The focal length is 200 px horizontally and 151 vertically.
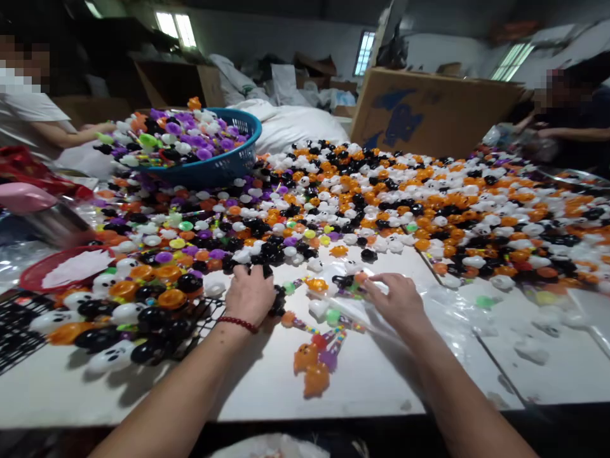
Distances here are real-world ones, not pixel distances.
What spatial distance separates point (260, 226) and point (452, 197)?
0.610 metres

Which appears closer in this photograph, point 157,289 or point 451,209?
point 157,289

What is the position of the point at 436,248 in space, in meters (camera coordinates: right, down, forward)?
(0.365, 0.074, 0.554)

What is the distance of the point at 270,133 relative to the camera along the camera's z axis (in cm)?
81.9

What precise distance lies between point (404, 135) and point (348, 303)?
111.4 centimetres

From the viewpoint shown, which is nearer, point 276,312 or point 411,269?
point 276,312

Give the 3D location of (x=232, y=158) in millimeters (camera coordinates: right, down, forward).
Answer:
(-187, -239, 519)

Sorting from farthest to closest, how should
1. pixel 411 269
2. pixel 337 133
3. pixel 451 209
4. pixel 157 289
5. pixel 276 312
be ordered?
pixel 337 133 → pixel 451 209 → pixel 411 269 → pixel 276 312 → pixel 157 289

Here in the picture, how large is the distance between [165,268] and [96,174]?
67.1cm

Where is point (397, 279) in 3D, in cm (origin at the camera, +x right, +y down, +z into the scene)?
(16.4, 12.1, 35.4)

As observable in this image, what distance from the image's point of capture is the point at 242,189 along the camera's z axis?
0.629 metres

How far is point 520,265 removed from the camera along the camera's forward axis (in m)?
0.503

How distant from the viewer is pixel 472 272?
495 mm

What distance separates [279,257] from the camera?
0.501 meters

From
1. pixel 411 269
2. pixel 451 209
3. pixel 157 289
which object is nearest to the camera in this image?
pixel 157 289

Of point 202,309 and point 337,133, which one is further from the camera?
point 337,133

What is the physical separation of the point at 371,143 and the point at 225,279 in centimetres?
112.2

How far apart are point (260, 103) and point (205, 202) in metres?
1.087

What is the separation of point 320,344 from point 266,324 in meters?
0.106

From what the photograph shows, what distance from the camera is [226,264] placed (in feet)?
1.542

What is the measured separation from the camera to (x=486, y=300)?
447 mm

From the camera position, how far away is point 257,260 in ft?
1.596

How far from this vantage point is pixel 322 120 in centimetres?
91.5
